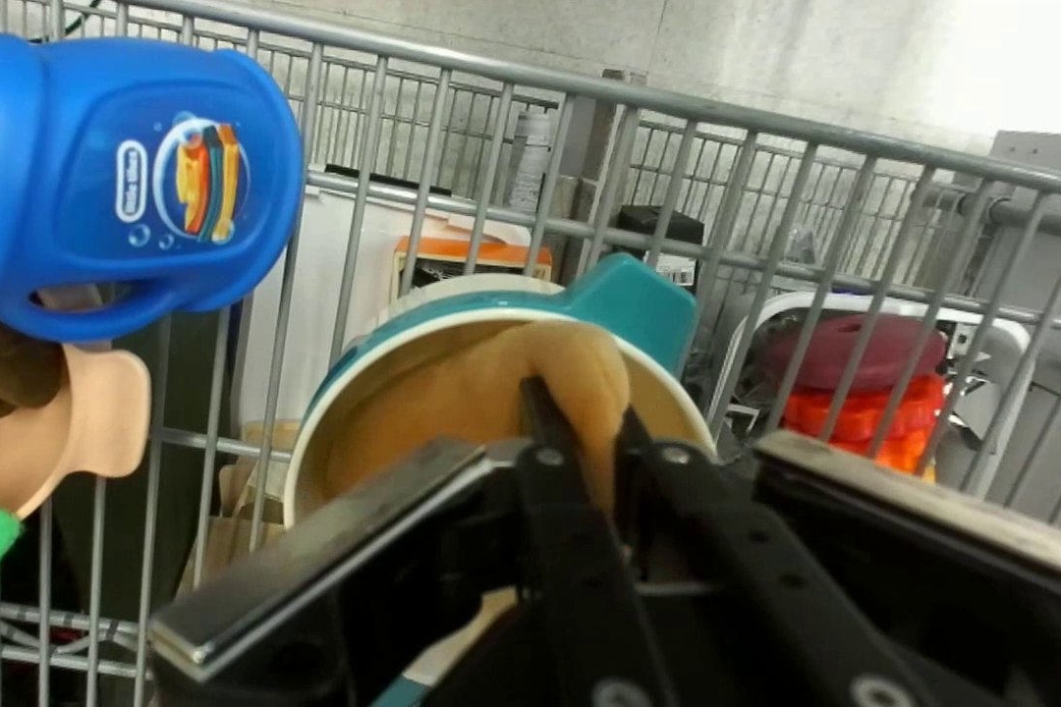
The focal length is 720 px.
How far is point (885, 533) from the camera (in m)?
0.106
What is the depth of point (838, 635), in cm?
7.7
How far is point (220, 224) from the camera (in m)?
0.189
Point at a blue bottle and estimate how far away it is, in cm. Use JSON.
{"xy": [83, 160], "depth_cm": 15.3}
